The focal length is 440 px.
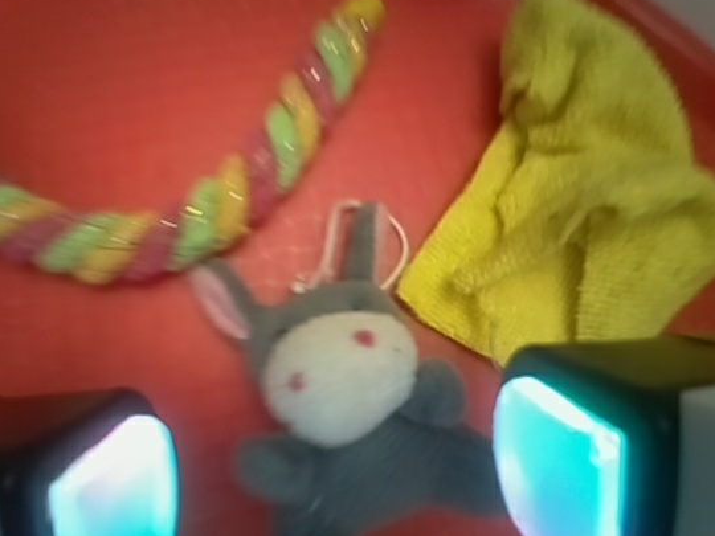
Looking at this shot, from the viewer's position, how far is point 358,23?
0.411 ft

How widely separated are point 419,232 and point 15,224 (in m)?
0.107

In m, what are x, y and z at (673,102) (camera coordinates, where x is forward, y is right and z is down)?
(0.122, 0.092, -0.048)

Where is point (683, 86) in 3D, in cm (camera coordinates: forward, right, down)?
(15.6, 12.2, -6.7)

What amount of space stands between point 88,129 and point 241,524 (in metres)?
0.117

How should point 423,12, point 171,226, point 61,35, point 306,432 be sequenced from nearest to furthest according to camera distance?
point 306,432, point 171,226, point 61,35, point 423,12

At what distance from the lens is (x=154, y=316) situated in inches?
4.43

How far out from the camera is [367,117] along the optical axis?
13.5 cm

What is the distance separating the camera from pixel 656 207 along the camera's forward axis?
0.308ft

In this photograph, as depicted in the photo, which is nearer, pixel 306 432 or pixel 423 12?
pixel 306 432

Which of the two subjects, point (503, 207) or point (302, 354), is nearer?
point (302, 354)

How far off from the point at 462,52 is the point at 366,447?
0.420 feet

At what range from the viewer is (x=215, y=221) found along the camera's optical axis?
0.349ft

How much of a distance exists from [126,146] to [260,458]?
95 millimetres

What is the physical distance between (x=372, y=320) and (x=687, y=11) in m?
0.170

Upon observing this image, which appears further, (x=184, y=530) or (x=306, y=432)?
(x=184, y=530)

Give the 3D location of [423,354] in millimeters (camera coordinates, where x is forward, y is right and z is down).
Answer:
(123, 18, 24)

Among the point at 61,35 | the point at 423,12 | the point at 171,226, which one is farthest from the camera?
the point at 423,12

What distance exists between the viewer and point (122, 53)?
0.415ft

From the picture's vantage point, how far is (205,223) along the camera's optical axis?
0.346 ft

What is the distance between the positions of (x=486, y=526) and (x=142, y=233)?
118 mm

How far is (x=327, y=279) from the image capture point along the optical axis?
0.122 m

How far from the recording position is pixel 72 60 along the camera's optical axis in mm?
123
